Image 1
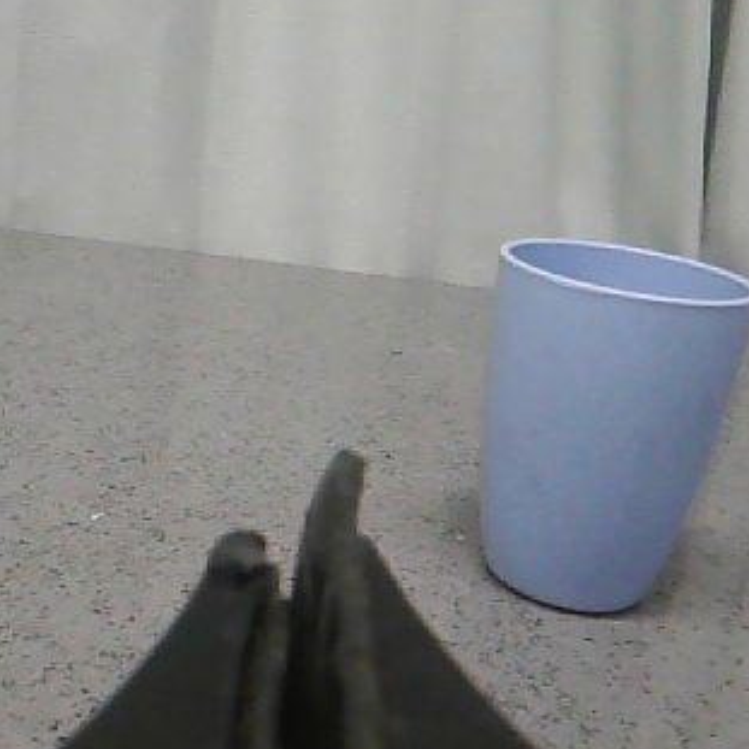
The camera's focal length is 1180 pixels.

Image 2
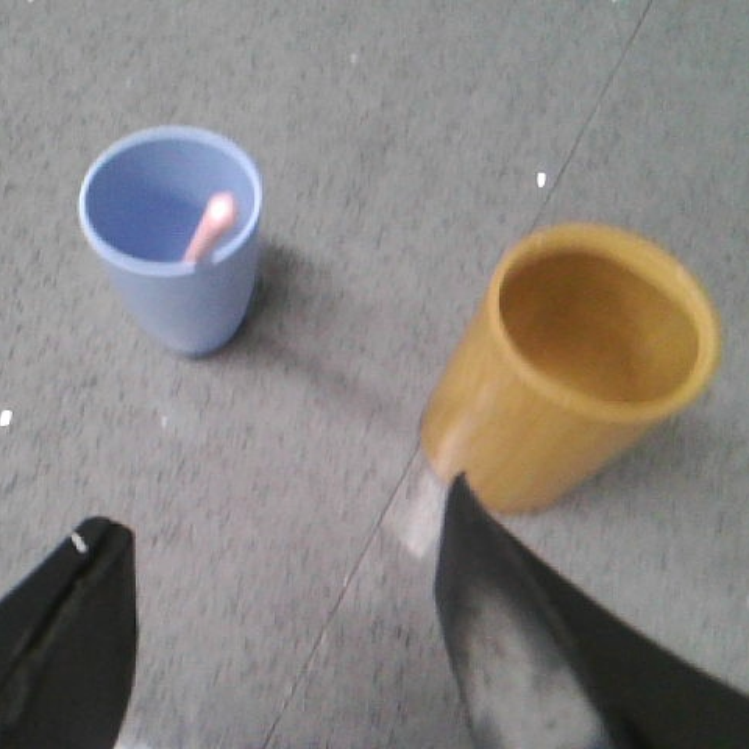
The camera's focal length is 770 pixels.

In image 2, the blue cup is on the left.
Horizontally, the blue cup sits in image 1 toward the right.
